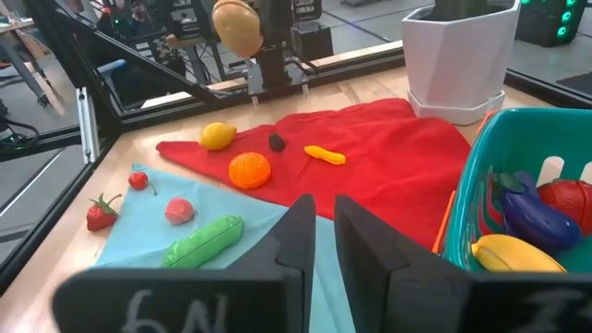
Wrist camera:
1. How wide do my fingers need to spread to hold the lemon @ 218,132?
approx. 1.8 inches
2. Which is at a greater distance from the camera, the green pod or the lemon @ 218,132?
the lemon
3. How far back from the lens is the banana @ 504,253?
approx. 8.6 inches
